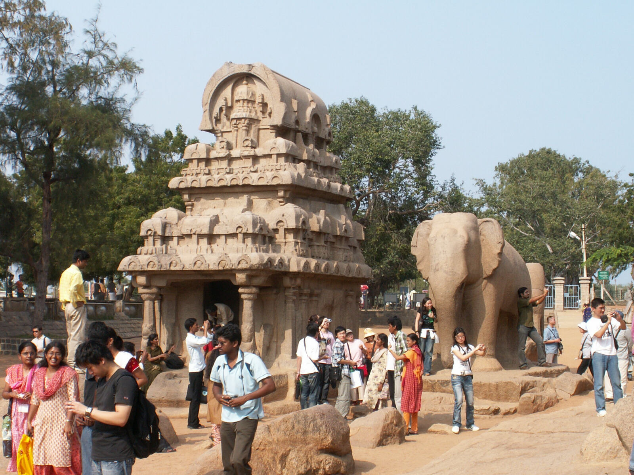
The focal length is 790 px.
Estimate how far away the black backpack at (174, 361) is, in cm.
1314.1
